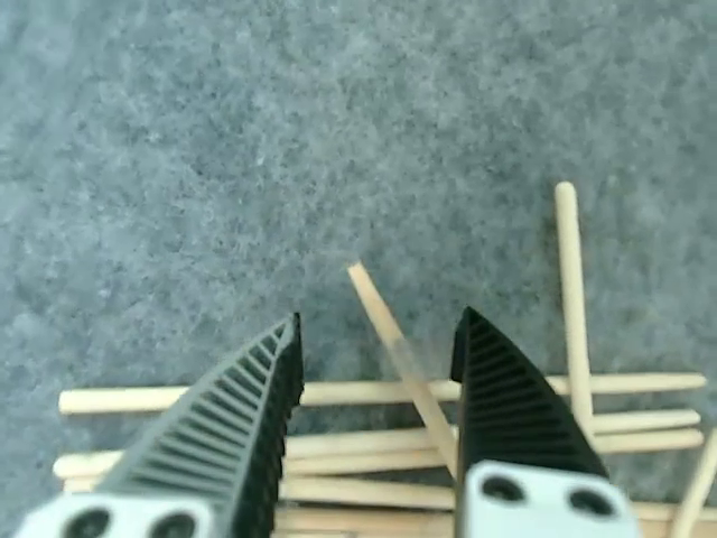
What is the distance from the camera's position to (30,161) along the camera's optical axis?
0.422ft

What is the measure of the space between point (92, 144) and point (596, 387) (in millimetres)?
161

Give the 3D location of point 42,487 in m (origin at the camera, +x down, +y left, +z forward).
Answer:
(0.057, 0.085, 0.135)

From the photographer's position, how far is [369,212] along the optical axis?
0.470 feet

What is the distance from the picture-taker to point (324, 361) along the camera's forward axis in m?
0.145

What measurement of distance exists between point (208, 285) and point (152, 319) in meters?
0.018

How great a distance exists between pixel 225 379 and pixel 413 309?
0.063 metres

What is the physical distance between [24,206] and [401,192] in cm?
9.9

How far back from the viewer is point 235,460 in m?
0.086

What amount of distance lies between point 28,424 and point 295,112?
109 mm

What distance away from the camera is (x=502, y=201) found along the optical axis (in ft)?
0.489

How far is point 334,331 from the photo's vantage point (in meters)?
0.145

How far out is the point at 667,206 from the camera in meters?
0.158

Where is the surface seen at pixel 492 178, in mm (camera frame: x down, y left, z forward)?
(-27, -39, 148)

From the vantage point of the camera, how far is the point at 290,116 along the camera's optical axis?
5.39 inches

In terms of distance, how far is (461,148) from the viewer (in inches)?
5.73

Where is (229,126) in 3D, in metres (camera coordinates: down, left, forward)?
(-0.039, 0.034, 0.135)

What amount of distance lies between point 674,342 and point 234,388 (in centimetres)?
14.0
